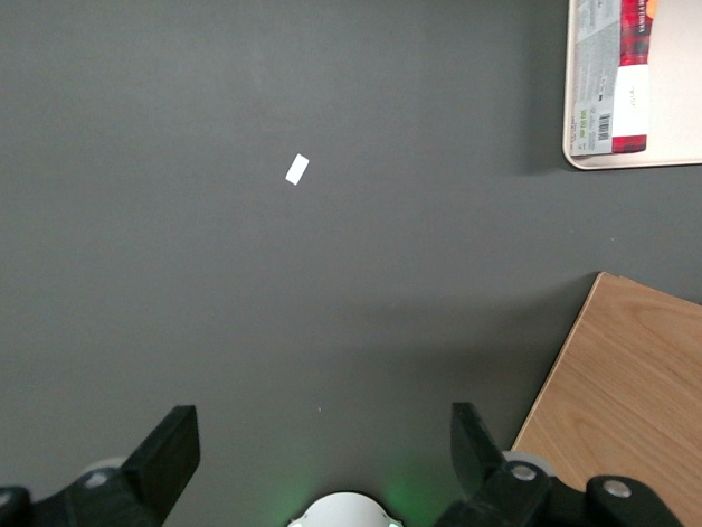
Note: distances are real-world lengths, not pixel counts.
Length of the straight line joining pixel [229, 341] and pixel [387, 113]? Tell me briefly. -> The distance from pixel [229, 341] to pixel [387, 113] is 38.8 cm.
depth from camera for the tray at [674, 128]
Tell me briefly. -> The scene depth at the tray at [674, 128] is 57.1 cm.
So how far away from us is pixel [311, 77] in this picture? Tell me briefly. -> The photo places pixel [311, 77] at a depth of 55.7 cm.
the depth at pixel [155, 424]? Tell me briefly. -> The camera sees pixel [155, 424] at a depth of 65.9 cm.
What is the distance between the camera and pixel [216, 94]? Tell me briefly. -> From the lens, pixel [216, 94] is about 56.0 cm away.
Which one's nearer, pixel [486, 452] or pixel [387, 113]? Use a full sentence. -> Comparing how far pixel [486, 452] and pixel [387, 113] are from the camera, the nearer is pixel [486, 452].
